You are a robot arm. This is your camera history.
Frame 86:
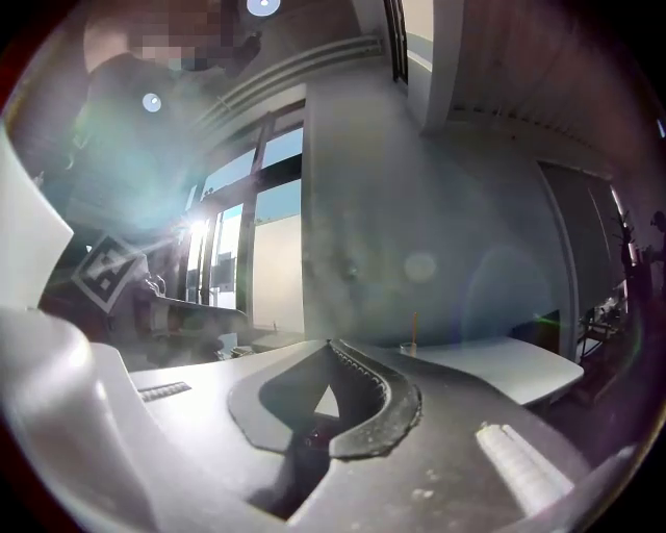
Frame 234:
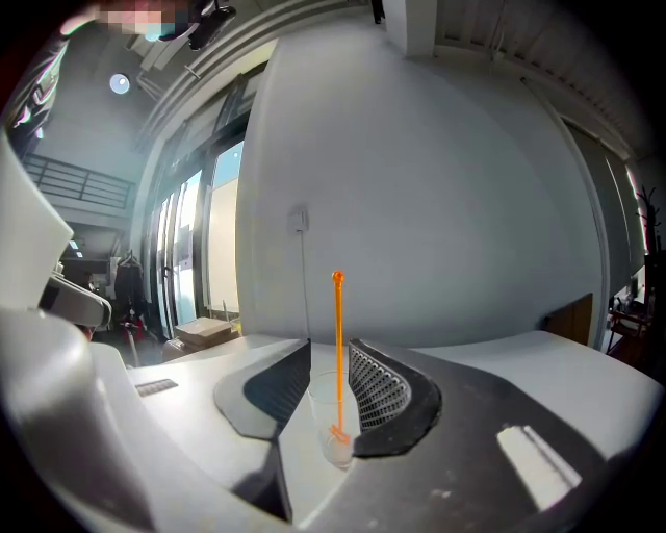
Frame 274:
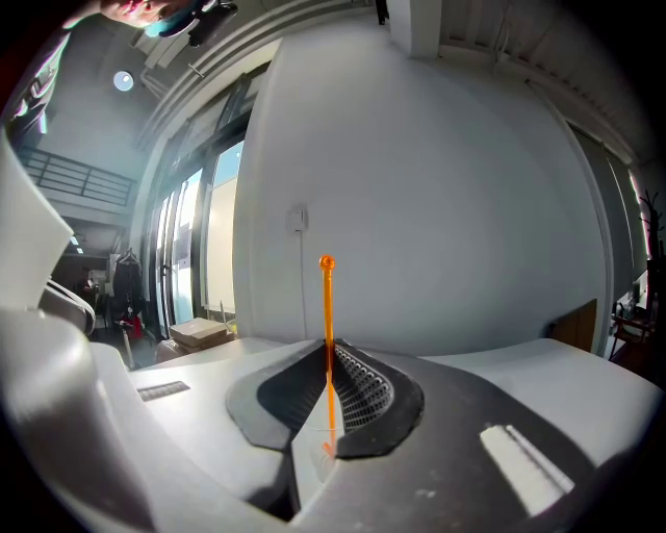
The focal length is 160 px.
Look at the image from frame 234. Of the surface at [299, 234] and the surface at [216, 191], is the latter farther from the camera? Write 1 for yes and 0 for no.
1

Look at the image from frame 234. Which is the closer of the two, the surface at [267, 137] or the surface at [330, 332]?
The surface at [330, 332].

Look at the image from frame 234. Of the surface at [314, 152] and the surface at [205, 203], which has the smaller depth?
The surface at [314, 152].

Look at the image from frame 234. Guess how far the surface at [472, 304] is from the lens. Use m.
Roughly 0.47 m.

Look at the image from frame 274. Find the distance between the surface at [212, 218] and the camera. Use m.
Roughly 1.26 m.

